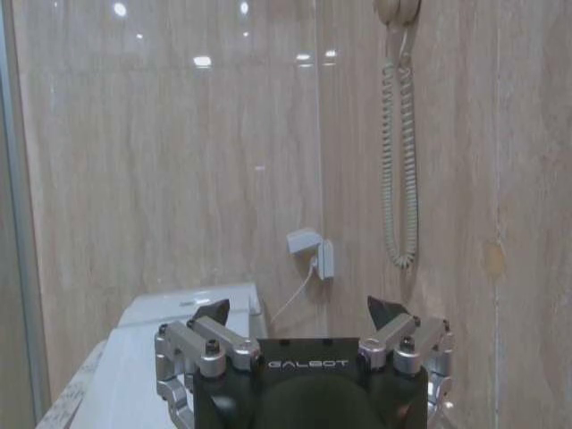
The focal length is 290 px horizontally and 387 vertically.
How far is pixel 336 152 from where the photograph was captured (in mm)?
904

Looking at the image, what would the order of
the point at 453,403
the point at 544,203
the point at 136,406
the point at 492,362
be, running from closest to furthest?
the point at 544,203
the point at 492,362
the point at 453,403
the point at 136,406

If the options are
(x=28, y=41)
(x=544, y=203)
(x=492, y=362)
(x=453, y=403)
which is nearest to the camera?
(x=544, y=203)

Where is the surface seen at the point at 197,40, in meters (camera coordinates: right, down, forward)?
(-0.328, -0.479, 1.055)

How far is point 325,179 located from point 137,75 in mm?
734

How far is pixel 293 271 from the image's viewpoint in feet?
3.682

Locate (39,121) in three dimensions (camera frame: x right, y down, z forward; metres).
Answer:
(-0.881, -0.251, 1.030)

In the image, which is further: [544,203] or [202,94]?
[202,94]

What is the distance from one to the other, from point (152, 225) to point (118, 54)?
1.558ft

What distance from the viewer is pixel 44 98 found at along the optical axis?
40.49 inches

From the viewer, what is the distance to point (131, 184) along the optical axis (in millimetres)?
1053

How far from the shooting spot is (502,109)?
31.1 cm

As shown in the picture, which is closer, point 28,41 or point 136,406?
point 136,406

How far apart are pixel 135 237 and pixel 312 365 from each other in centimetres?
108.8

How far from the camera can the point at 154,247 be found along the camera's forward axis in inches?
42.18

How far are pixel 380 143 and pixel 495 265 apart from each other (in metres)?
0.326

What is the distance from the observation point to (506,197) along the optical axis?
309 millimetres

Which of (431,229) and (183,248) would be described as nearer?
(431,229)

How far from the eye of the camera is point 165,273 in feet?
3.544

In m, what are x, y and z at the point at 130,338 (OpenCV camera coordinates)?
(-0.409, 0.239, 0.750)

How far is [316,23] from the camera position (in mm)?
1073

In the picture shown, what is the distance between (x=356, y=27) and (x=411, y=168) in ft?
1.265

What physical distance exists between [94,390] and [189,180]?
0.584m
